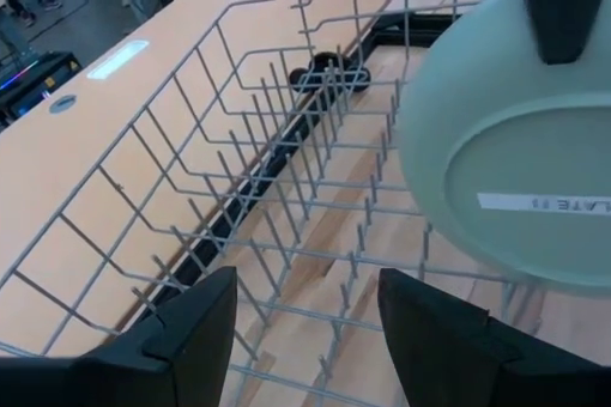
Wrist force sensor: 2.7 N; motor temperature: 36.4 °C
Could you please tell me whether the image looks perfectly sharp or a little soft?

A little soft

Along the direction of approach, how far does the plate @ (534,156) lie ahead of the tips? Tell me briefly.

Around 8.4 cm to go.

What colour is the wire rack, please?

The wire rack is grey.

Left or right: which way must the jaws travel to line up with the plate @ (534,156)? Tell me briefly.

Should be right.

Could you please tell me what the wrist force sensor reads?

The wrist force sensor reads 2.7 N.

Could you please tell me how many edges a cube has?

Twelve edges

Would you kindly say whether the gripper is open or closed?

It is open

